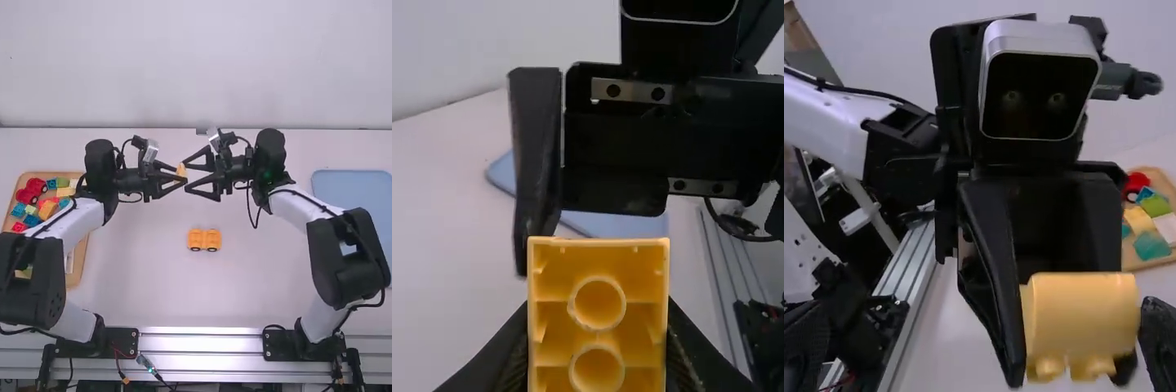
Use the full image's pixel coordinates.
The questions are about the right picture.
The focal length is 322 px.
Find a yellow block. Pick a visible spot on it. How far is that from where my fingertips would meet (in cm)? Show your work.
Where the fingertips would meet: pixel (981, 317), depth ≈ 9.5 cm
Yellow block: pixel (1080, 322), depth ≈ 9.0 cm
Forward = object depth - fingertip depth = 9.0 - 9.5 = -0.5 cm
Right of the fingertips ≈ 2.8 cm
Down from the fingertips ≈ 0.0 cm
Straight-line distance = sqrt(forward^2 + right^2 + down^2) = sqrt((-0.5)^2 + 2.8^2 + 0.0^2) = 2.8 cm
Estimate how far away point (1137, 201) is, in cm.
55.8
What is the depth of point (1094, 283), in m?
0.094
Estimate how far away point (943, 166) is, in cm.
16.4
